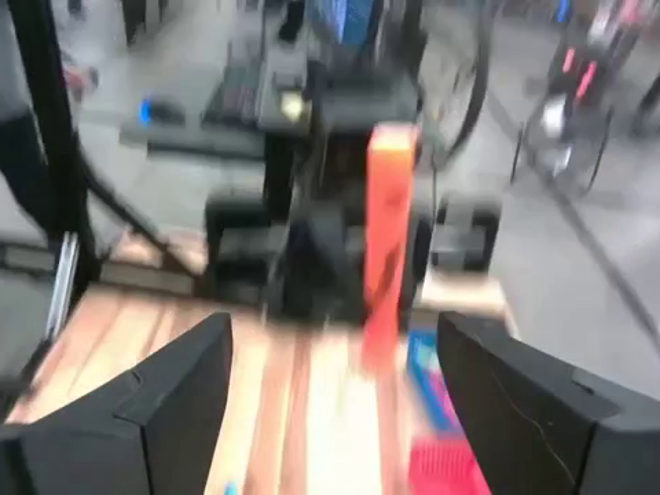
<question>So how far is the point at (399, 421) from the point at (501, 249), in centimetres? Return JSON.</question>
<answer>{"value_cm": 215.1}</answer>
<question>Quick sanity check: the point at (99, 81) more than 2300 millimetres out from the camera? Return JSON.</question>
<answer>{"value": true}</answer>
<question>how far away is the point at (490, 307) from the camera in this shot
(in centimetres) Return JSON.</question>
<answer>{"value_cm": 87.3}</answer>
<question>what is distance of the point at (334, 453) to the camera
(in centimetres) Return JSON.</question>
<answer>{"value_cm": 60.1}</answer>
